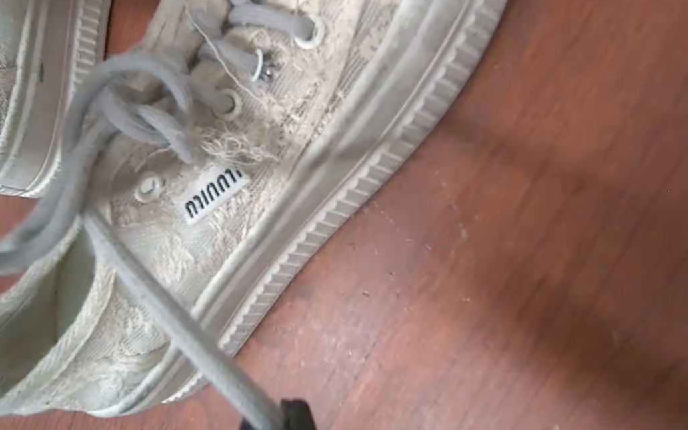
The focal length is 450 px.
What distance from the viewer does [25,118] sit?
0.189 meters

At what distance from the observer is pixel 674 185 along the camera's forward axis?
0.415 ft

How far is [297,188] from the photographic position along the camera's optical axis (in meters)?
0.126

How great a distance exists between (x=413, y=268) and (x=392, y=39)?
0.235 ft

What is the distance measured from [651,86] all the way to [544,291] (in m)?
0.057

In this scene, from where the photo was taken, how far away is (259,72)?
120mm

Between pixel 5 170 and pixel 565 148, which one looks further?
pixel 5 170

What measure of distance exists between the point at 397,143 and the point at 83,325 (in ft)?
0.352

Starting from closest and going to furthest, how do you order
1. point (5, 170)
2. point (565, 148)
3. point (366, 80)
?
point (366, 80), point (565, 148), point (5, 170)

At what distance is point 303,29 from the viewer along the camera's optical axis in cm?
11.6

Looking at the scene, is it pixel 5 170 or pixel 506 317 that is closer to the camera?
pixel 506 317

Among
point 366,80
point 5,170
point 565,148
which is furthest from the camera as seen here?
point 5,170

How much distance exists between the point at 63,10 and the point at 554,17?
0.672 feet

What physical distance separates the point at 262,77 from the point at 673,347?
0.123m

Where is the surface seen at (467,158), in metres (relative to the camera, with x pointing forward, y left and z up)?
(0.145, -0.037, 0.017)

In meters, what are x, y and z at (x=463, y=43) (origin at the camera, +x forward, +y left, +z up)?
(0.123, -0.031, 0.043)

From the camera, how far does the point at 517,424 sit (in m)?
0.145

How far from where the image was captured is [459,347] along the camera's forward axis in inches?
5.89

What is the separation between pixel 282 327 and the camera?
17.5 cm

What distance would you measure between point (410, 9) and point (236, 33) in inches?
1.89

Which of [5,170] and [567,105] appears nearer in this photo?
[567,105]

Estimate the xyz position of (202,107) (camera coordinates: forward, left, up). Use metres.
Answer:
(0.125, 0.042, 0.030)

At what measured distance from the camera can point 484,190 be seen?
0.144m
